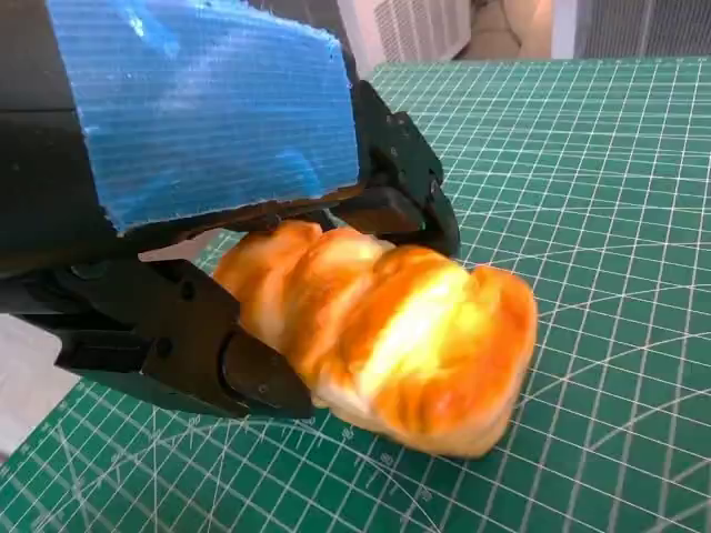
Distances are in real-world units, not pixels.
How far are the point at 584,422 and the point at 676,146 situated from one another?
134 millimetres

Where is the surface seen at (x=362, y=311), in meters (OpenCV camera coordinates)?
(0.002, 0.011, 0.119)

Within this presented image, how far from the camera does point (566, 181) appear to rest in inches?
7.32

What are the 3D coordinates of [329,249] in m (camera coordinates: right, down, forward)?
(-0.008, -0.006, 0.134)

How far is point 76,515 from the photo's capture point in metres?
0.146

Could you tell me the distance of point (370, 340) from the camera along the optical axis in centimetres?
11.2

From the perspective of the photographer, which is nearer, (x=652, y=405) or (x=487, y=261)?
(x=652, y=405)

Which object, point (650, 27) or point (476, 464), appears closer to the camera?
point (476, 464)

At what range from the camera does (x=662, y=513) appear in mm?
104

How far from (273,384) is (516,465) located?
0.070 m

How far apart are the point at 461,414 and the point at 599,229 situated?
0.346ft

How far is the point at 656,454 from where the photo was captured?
0.367 feet

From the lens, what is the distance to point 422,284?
118mm

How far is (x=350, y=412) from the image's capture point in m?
0.119

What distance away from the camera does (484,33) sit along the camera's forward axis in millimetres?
1698

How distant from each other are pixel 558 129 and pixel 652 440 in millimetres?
151

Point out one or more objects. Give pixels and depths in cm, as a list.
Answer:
- twisted golden bread roll (390, 333): 11.2 cm

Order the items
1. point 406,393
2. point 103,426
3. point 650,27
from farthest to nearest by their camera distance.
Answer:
point 650,27 > point 103,426 > point 406,393
